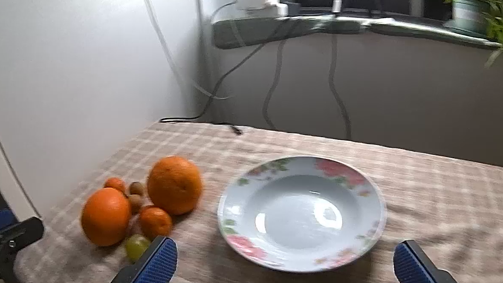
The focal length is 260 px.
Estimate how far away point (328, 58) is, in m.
0.616
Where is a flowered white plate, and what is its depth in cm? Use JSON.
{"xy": [301, 213], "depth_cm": 30.3}
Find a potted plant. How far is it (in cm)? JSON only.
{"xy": [474, 3], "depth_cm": 43.3}
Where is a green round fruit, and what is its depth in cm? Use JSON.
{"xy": [137, 247], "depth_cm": 24.2}
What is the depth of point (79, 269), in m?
0.230
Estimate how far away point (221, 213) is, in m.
0.273
